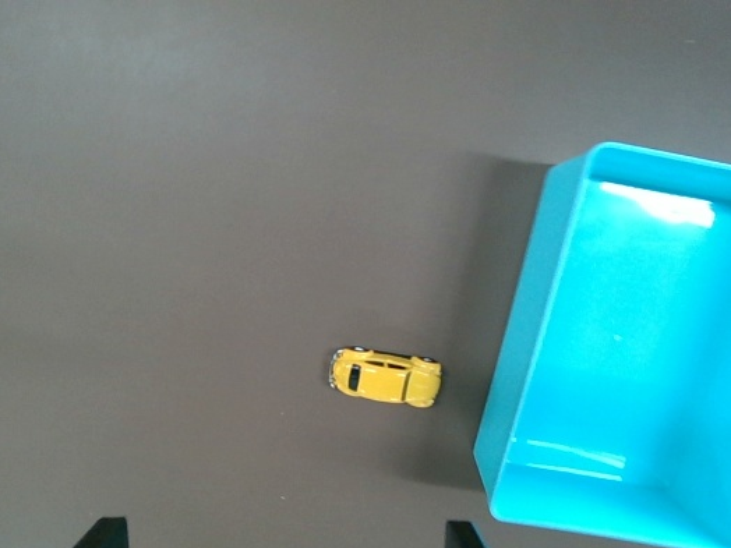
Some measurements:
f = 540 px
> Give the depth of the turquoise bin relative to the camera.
Looking through the camera, the turquoise bin is about 549 mm away.
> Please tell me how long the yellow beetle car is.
The span of the yellow beetle car along its longest direction is 108 mm.
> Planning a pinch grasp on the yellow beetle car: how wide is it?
The yellow beetle car has a width of 45 mm.
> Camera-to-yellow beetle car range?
The range from the camera to the yellow beetle car is 507 mm.
